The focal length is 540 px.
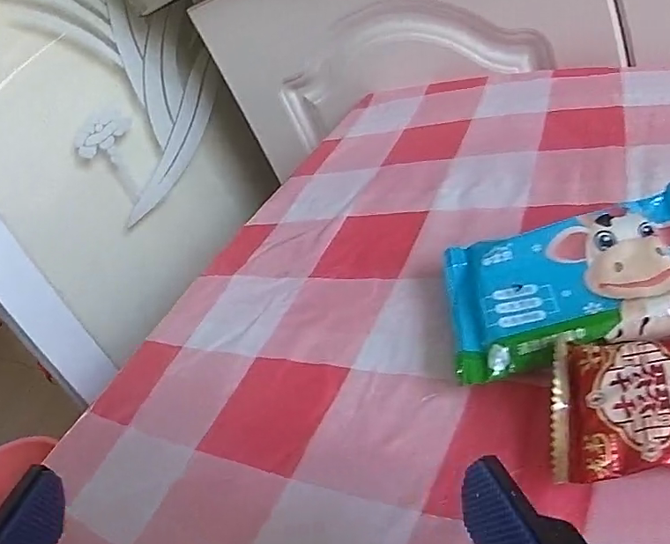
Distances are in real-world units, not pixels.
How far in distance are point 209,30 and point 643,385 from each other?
0.525 meters

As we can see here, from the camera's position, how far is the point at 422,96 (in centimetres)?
44.2

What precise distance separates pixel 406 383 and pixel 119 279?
44.5 cm

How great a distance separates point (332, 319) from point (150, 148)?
42.8 centimetres

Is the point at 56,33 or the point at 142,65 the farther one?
the point at 142,65

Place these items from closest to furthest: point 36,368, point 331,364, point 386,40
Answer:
point 331,364, point 386,40, point 36,368

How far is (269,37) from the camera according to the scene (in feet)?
1.645

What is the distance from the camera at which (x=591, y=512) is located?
0.141 m

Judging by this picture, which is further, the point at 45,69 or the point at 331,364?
the point at 45,69

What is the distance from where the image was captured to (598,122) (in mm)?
308

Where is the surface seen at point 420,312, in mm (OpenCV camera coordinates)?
(39, 18, 243)

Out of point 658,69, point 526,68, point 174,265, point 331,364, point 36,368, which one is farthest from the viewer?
point 36,368

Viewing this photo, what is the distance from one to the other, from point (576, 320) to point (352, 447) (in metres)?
0.097

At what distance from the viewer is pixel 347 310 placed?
0.266 m

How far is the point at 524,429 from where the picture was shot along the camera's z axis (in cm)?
17.5

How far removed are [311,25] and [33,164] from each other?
0.308 metres

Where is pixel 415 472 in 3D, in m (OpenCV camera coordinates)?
(0.030, 0.070, 0.180)

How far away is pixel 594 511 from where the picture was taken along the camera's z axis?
0.463 ft

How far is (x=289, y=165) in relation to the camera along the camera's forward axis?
0.611 m

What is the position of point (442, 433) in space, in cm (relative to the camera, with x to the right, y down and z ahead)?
(4.0, 5.8, 18.8)

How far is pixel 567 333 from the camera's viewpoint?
0.585 feet

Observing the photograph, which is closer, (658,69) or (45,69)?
(658,69)

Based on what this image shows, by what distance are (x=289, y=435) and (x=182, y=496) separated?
0.054 m
